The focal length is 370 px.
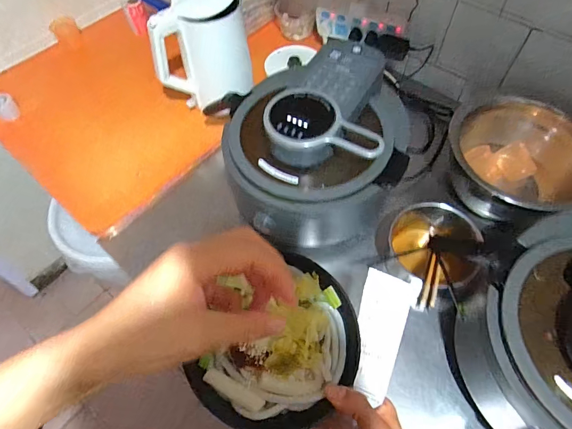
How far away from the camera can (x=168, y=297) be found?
0.219m

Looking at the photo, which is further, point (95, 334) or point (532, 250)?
point (532, 250)

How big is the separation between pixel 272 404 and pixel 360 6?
87.1 centimetres

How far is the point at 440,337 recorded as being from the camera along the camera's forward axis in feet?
2.083

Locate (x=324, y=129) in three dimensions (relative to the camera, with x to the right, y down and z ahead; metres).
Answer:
(0.057, -0.129, 0.560)

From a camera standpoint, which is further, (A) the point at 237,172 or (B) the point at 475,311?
(A) the point at 237,172

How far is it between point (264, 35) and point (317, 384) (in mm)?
983

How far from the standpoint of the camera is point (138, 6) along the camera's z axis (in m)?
1.022

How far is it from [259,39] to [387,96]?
1.738 ft

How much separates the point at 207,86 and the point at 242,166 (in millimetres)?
307

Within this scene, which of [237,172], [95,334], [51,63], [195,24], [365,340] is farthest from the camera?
[51,63]

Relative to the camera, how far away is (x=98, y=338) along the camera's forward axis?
8.33 inches

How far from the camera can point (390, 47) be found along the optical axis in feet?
2.908

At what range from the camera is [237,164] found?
2.034 ft

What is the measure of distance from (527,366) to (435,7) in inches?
29.60

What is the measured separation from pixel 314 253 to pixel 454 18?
60.5cm

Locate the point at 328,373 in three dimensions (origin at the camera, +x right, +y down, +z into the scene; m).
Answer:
(0.041, 0.150, 0.351)

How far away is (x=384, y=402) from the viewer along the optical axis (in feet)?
1.188

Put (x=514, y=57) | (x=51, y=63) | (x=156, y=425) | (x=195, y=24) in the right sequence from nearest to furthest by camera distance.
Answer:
(x=195, y=24) < (x=514, y=57) < (x=51, y=63) < (x=156, y=425)

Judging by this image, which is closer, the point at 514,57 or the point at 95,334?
the point at 95,334

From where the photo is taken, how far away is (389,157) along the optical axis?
595 millimetres

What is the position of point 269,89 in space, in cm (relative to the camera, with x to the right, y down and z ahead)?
(-2.9, -22.5, 66.7)

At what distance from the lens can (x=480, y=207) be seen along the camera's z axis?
0.726 meters
